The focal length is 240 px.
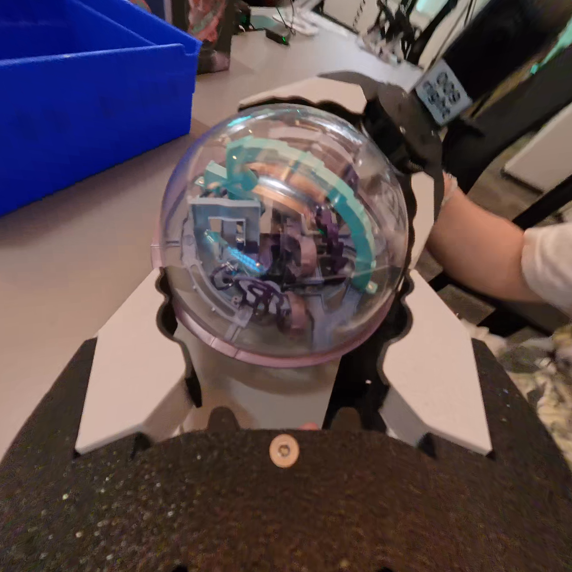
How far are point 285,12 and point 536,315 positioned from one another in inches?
56.16

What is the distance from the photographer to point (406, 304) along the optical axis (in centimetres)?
9.8

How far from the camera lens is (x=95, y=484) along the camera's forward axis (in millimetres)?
48

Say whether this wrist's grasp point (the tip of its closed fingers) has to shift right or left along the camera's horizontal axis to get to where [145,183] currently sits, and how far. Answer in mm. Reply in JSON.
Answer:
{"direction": "left", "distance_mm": 160}

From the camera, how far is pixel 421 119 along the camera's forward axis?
0.203 metres

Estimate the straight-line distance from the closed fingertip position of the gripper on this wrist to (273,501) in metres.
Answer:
0.122

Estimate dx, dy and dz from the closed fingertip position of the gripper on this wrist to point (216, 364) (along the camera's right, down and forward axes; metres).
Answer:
(-0.055, 0.076, 0.037)

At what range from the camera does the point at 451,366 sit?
0.073m

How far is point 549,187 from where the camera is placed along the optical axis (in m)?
3.036

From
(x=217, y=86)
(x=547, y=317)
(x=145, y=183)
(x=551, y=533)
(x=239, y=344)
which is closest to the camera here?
(x=551, y=533)

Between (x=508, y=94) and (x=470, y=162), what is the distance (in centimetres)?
37.4

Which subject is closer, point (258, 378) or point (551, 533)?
point (551, 533)

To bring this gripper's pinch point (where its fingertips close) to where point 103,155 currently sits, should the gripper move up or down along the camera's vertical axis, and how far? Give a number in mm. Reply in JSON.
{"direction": "up", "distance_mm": 123}

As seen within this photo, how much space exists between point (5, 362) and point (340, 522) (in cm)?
22.1

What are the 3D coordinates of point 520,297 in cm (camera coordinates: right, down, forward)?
(31.0, 1.5, 31.7)

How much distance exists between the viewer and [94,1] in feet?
0.956

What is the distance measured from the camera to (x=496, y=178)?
308.1 cm

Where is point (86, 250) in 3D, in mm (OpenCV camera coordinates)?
(-176, -32, 211)

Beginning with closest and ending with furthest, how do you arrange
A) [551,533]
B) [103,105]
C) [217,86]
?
[551,533]
[103,105]
[217,86]

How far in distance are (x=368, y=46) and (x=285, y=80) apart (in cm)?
109.6

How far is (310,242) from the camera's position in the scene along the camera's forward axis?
4.58 inches

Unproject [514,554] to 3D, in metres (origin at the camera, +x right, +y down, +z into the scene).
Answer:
(0.038, 0.044, 0.040)

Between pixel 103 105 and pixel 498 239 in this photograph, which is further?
pixel 498 239

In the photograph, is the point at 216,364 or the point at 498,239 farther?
the point at 498,239

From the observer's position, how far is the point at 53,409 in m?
0.061

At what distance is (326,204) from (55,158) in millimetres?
258

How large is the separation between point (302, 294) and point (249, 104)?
0.120 meters
